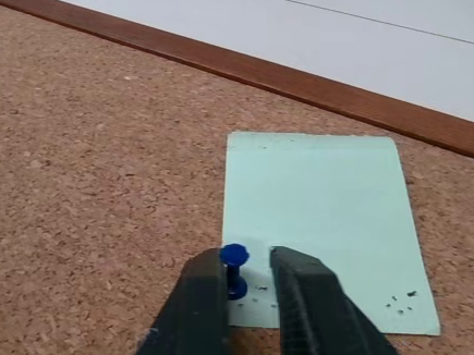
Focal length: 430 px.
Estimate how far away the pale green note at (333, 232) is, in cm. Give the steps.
Actual size ≈ 5.2 cm
Opposite edges: (222, 228), (416, 236)
Size in the image = √((416 - 222)² + (236 - 228)²) = 194 px
Depth = focal length · actual size / size in the image = 430 · 5.2 / 194 = 11.5 cm
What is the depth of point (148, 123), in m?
0.149
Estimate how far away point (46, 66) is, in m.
0.177
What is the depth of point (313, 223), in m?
0.116
